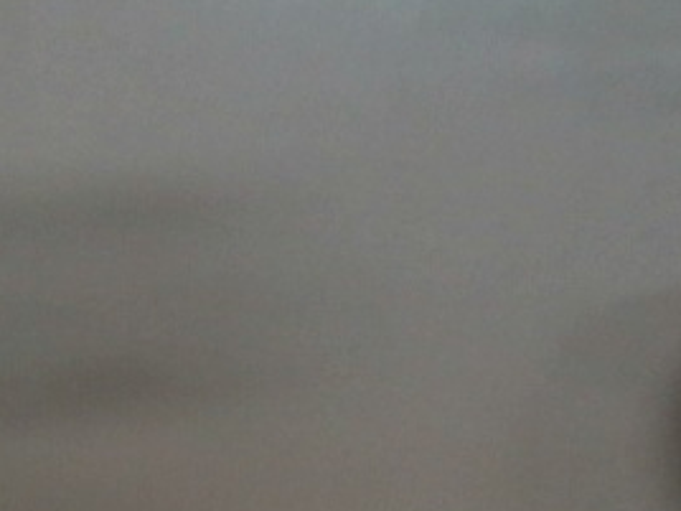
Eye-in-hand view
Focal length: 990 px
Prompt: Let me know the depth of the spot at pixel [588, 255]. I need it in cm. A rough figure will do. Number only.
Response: 62

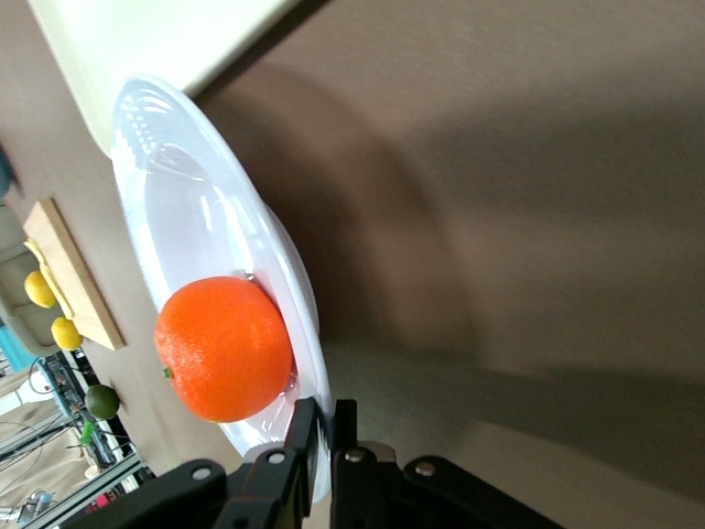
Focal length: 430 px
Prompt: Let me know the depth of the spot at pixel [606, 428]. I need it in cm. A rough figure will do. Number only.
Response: 13

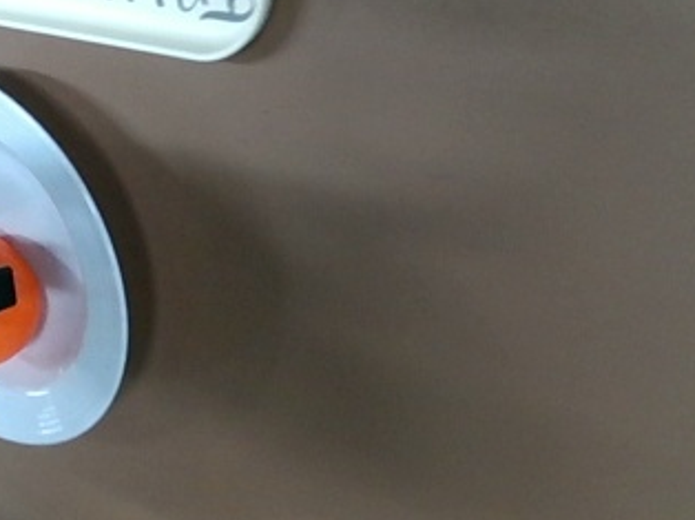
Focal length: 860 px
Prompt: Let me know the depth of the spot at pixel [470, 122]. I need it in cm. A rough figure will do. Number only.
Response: 33

